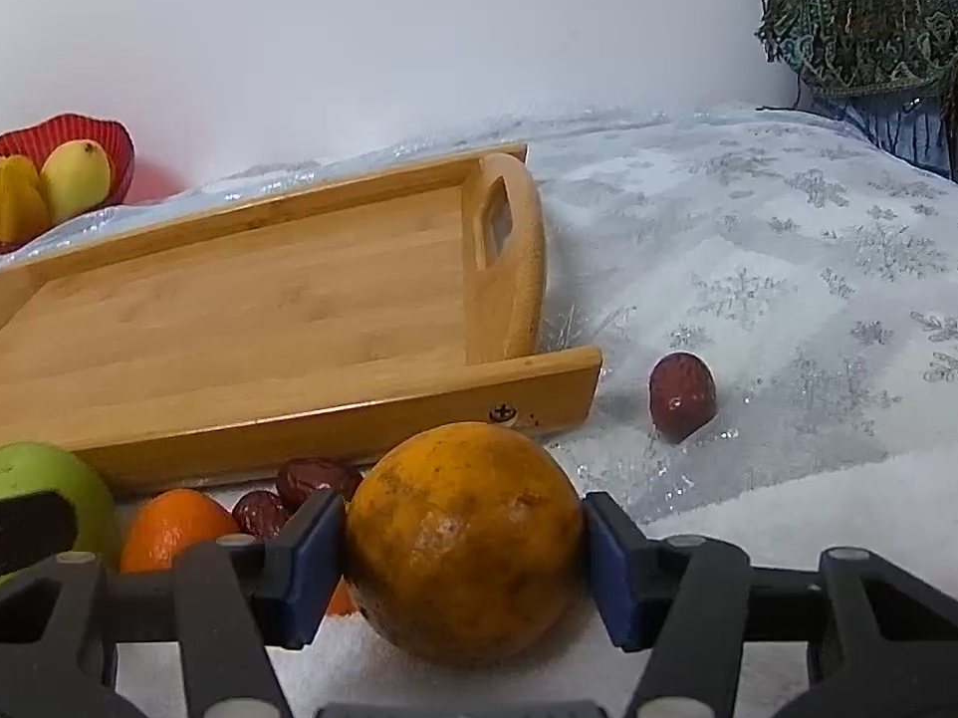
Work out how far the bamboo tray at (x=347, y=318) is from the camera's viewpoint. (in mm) approximately 313 mm
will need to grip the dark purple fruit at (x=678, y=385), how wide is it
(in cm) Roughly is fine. approximately 2 cm
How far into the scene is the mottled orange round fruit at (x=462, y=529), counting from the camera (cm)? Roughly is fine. approximately 12 cm
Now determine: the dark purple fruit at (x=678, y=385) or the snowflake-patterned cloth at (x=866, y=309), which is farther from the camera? the snowflake-patterned cloth
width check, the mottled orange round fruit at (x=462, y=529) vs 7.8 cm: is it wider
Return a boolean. false
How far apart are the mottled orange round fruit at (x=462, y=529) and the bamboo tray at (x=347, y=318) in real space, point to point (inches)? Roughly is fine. approximately 8 in
